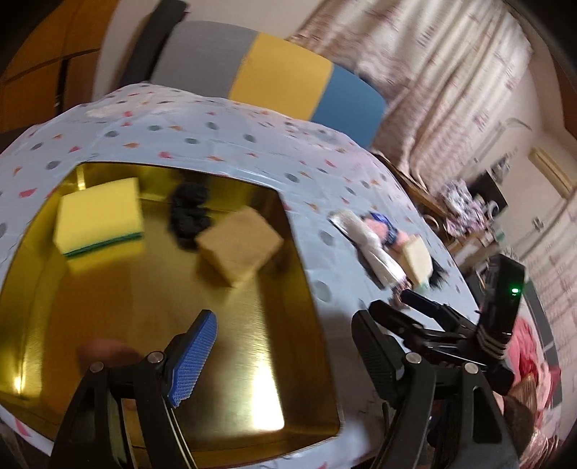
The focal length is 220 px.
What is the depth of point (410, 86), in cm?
82.8
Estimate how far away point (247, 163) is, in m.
0.405
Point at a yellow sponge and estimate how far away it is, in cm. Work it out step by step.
Location: (239, 245)
Endpoints: (219, 222), (261, 266)
Span in the image = √((261 - 219)² + (266 - 222)²) = 61 px
Real span ≈ 6.0 cm
Distance from the camera = focal length · real span / span in the image = 220 · 6.0 / 61 = 21.6 cm
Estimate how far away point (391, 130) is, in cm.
109.9
